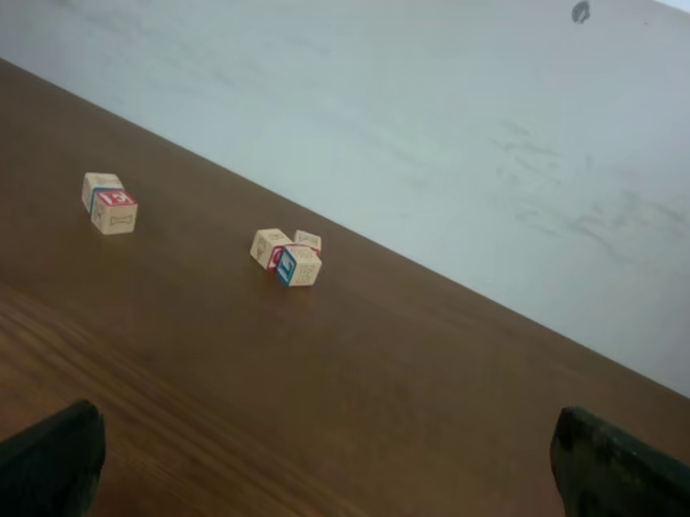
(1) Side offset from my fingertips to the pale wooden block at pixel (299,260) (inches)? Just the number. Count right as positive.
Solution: -1.1
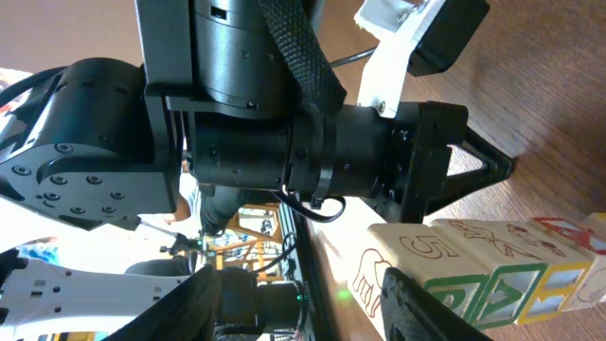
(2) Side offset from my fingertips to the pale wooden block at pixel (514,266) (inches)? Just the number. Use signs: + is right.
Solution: 2.8
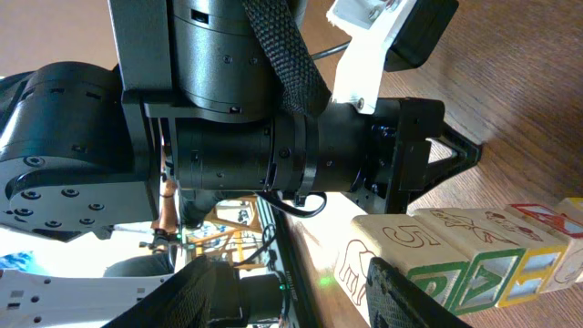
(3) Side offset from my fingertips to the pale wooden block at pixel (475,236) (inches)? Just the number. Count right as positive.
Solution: 2.8
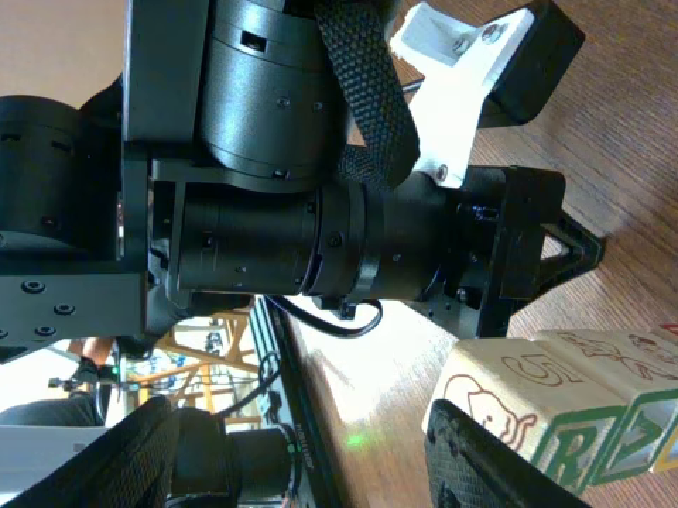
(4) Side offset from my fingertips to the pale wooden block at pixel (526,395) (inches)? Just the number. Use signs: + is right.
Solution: 2.0
